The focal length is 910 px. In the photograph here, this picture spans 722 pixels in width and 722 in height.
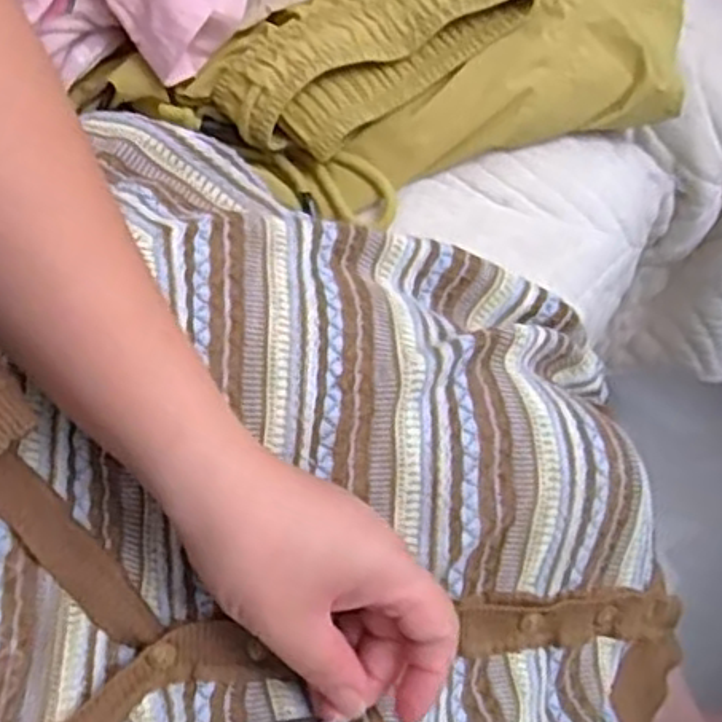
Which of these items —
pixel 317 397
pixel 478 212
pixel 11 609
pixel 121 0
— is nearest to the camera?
pixel 11 609

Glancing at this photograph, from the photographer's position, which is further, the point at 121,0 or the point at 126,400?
the point at 121,0

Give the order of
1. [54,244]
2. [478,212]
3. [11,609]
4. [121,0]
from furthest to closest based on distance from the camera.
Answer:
[478,212]
[121,0]
[11,609]
[54,244]

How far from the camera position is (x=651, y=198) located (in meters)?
0.576

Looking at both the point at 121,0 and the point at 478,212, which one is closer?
the point at 121,0

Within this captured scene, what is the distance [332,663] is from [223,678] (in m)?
0.048

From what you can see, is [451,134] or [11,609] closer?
[11,609]

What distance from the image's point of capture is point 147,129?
0.412 m

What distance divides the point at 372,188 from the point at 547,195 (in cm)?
9.8

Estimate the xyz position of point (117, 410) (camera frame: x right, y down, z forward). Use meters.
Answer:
(-0.083, 0.017, 0.300)

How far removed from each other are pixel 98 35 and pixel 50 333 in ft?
0.782

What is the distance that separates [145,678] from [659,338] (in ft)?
1.817

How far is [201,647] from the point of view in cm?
34.2

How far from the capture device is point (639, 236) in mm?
572

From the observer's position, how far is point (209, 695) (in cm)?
33.8

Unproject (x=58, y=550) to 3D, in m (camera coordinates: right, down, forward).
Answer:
(-0.122, 0.076, 0.349)

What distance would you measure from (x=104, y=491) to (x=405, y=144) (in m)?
0.250

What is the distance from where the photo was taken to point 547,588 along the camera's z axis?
0.415 m

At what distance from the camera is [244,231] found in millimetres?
407

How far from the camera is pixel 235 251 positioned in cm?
39.7

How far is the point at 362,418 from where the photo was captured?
38.2cm

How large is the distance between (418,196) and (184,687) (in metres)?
0.293

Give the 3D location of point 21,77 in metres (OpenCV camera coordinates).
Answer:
(-0.109, -0.091, 0.285)
